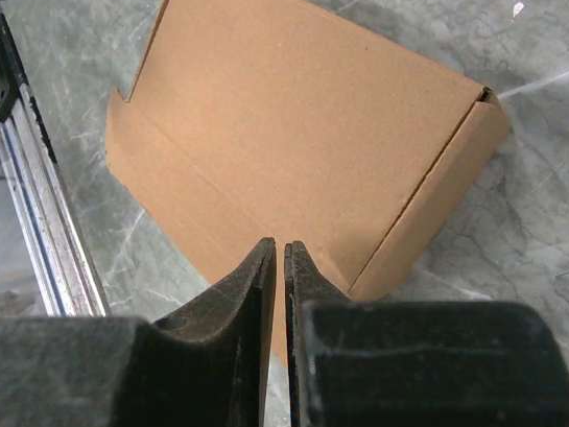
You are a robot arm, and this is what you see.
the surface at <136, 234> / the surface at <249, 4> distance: 0.207 metres
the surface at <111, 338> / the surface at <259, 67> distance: 0.166 metres
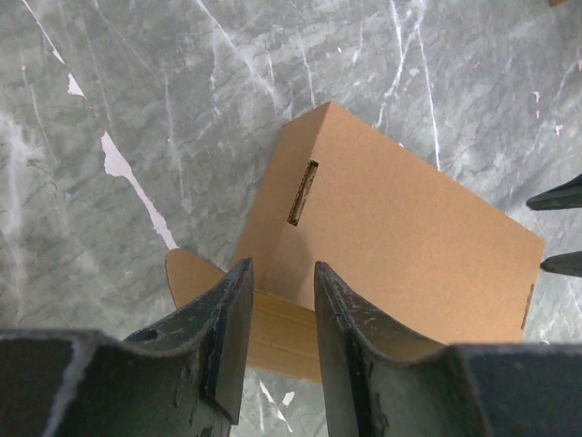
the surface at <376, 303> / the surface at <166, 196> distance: 0.117 metres
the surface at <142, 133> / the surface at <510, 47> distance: 0.300 metres
